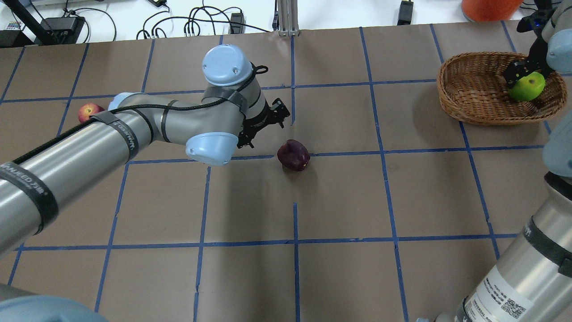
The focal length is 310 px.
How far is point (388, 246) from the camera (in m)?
0.769
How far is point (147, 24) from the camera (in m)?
1.214
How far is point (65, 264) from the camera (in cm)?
79.5
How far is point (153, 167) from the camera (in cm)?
89.8
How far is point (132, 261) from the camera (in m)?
0.788
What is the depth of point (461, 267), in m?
0.742
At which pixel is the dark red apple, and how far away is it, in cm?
(293, 156), 81.1 cm
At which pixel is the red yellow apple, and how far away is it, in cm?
(86, 109), 90.7 cm
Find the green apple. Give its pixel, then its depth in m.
(528, 87), 0.825 m
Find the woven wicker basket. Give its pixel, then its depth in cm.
(472, 87), 92.2 cm
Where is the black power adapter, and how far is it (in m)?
(405, 10), 1.158 m
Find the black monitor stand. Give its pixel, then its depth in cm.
(57, 30), 122.7 cm
